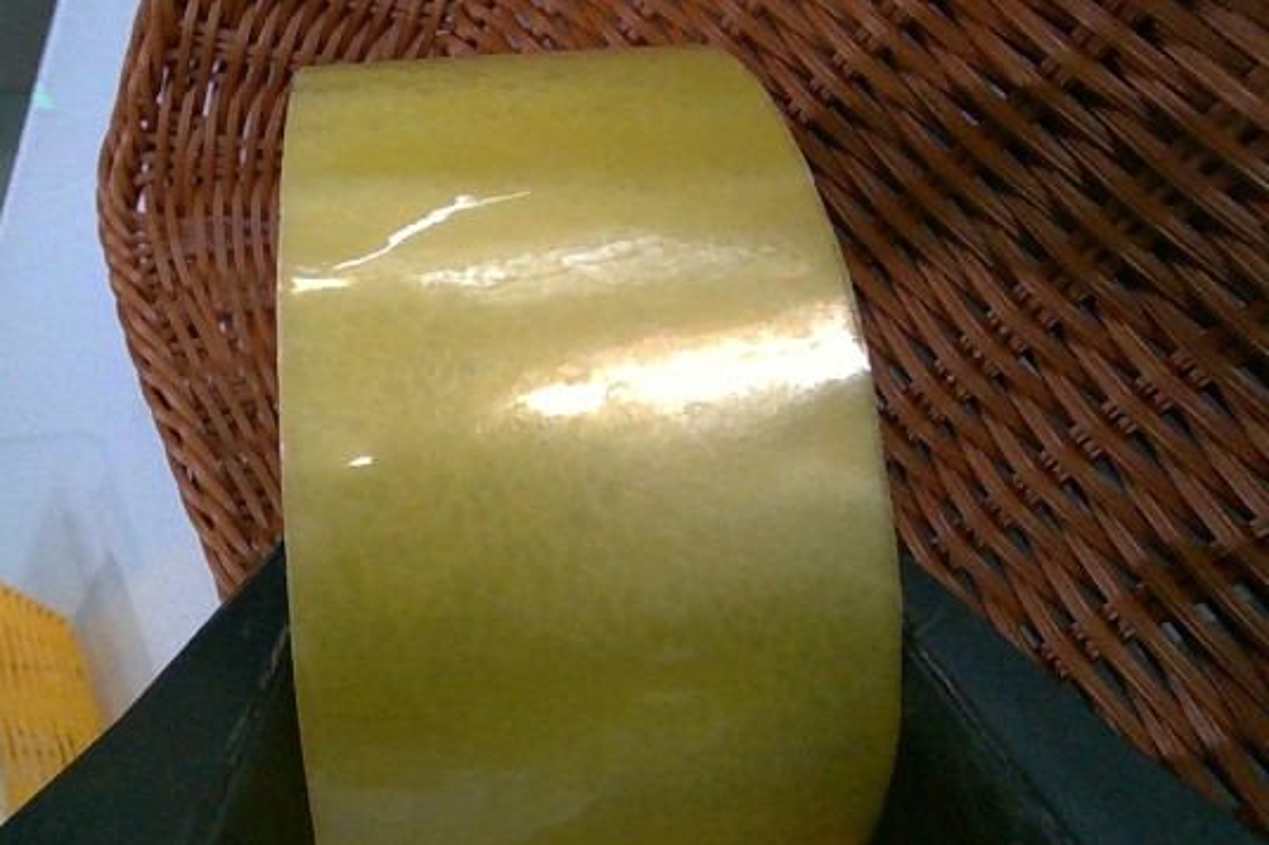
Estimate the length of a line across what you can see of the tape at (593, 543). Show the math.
Physical span ≈ 4.6 cm
Edge pixels: (285, 479), (879, 451)
Span in the image = sqrt((879 - 285)^2 + (479 - 451)^2) = 595 px
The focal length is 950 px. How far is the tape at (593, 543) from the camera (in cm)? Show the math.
Depth = focal length * physical span / span in the image = 950 * 4.6 / 595 = 7.3 cm
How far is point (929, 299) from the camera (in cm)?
14.7
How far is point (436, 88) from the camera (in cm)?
9.0
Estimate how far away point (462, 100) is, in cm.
8.8
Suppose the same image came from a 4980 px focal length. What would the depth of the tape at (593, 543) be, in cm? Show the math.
Depth = focal length * physical span / span in the image = 4980 * 4.6 / 595 = 38.5 cm
